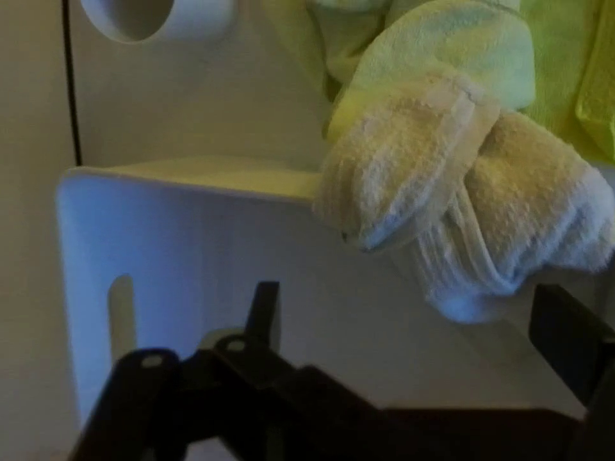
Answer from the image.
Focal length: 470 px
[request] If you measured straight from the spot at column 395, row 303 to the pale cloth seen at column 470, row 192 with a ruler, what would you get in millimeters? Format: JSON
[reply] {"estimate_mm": 220}
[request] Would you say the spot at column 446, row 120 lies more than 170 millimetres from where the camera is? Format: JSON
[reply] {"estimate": true}
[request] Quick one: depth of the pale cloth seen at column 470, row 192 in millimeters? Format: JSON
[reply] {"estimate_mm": 225}
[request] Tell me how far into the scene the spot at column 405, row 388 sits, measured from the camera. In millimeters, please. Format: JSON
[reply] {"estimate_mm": 448}
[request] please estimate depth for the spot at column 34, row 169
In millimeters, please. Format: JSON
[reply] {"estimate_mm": 544}
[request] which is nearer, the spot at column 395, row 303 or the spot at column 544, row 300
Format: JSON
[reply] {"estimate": "spot at column 544, row 300"}
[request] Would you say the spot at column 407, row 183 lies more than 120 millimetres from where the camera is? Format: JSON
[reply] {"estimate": true}
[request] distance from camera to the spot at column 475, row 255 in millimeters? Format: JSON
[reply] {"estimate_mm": 220}
